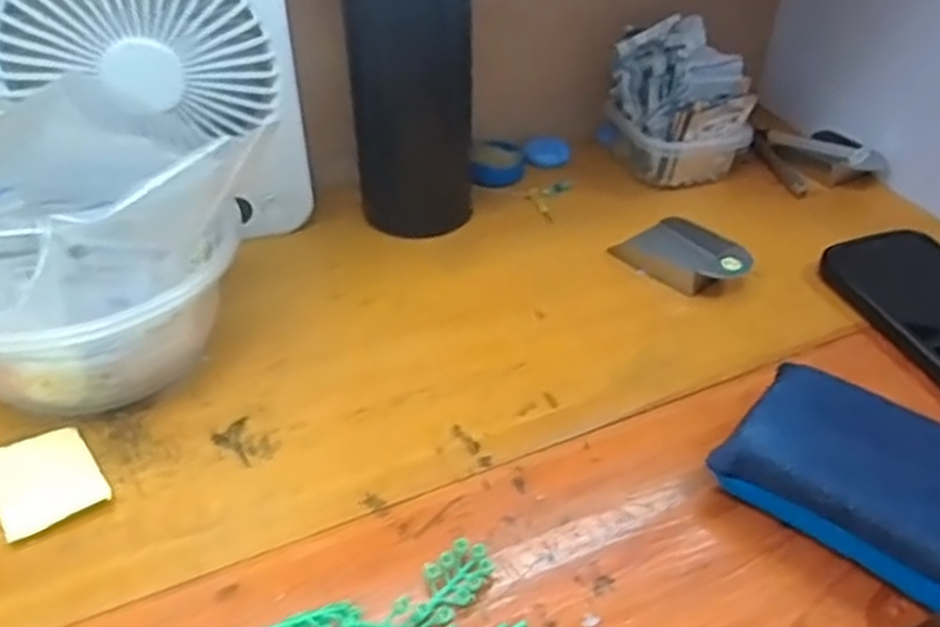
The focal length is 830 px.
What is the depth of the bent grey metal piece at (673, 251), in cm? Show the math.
Edges: (610, 248), (752, 267)
Physical size ≈ 8.1 cm
Size in the image = sqrt((752 - 610)^2 + (267 - 248)^2) = 143 px
Distance = focal length * physical size / size in the image = 830 * 8.1 / 143 = 47.0 cm
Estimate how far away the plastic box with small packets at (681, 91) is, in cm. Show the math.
Edges: (680, 14), (680, 187)
Physical size ≈ 11.0 cm
Size in the image = 187 - 14 = 173 px
Distance = focal length * physical size / size in the image = 830 * 11.0 / 173 = 52.8 cm
